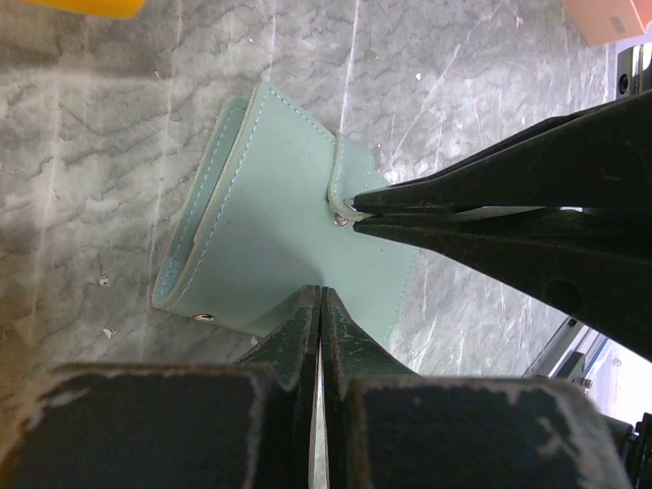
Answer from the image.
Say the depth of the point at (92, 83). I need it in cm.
~10.8 centimetres

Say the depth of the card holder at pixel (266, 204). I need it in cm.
~13.1 centimetres

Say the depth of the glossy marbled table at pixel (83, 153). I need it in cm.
~10.8 centimetres

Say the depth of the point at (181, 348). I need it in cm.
~13.3 centimetres

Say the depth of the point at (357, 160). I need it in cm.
~15.9 centimetres

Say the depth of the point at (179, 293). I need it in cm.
~11.7 centimetres

